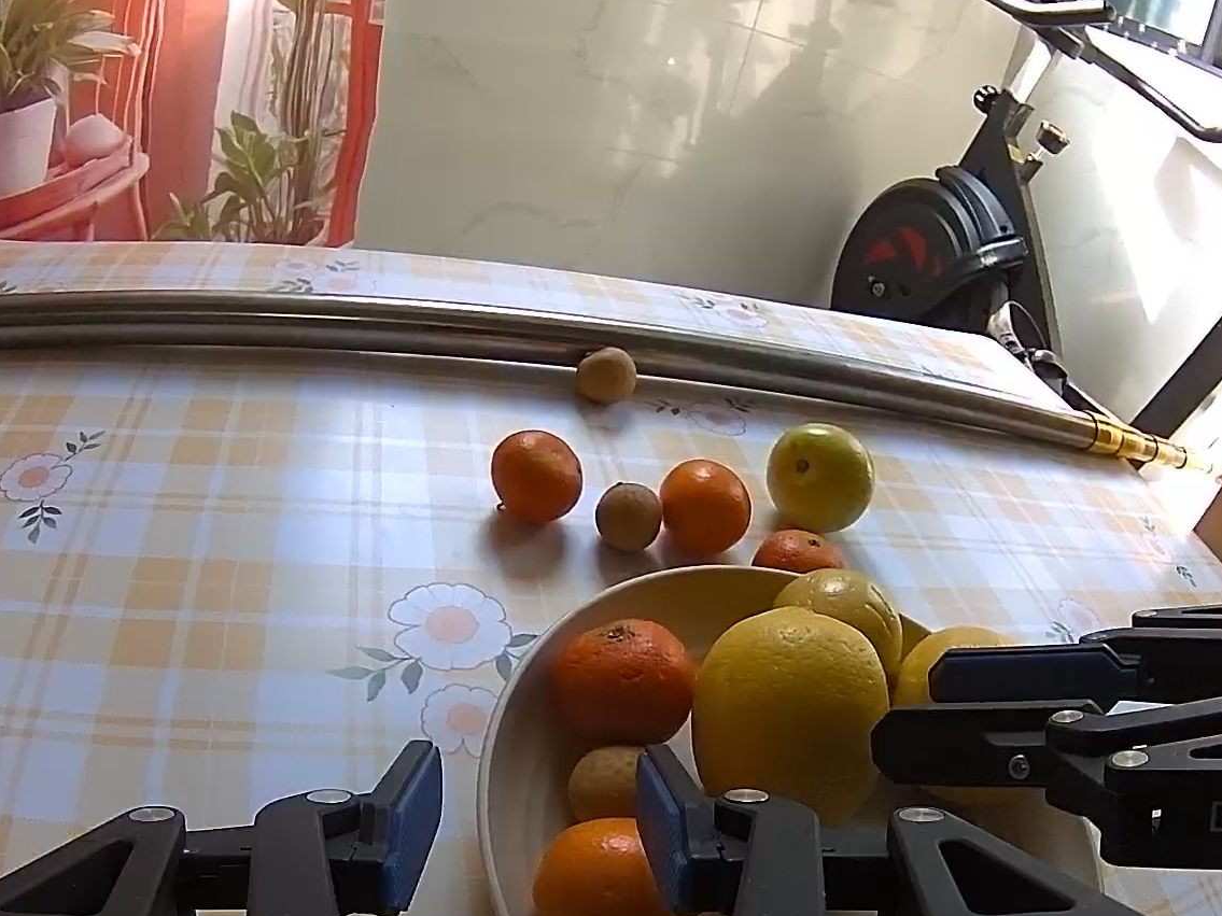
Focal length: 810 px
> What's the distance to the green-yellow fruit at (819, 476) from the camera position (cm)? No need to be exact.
Estimated at 32 cm.
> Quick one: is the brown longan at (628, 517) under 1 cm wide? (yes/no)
No
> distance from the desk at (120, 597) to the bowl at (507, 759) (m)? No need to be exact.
Straight line: 0.14 m.
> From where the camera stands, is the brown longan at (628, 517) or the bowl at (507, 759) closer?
Looks like the bowl.
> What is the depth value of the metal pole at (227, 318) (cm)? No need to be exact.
Estimated at 35 cm.
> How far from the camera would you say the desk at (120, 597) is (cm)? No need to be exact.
It's 24 cm away.
